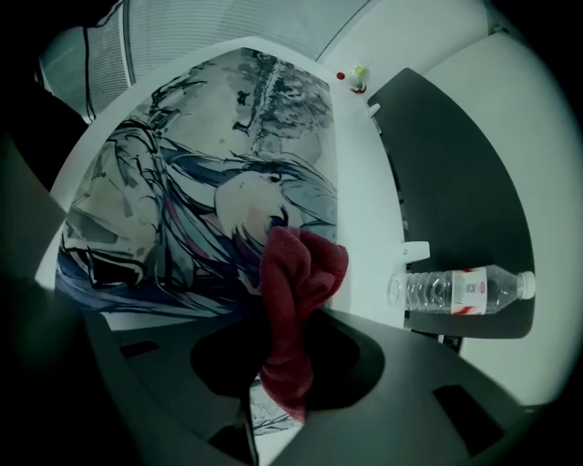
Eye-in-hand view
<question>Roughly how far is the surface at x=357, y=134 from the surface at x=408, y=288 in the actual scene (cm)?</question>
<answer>Approximately 34.7 cm.</answer>
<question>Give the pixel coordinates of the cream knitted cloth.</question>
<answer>There isn't a cream knitted cloth in this view.</answer>
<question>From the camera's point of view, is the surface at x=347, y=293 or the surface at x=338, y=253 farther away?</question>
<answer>The surface at x=347, y=293.</answer>
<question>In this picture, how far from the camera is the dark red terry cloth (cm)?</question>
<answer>Approximately 9.0 cm.</answer>
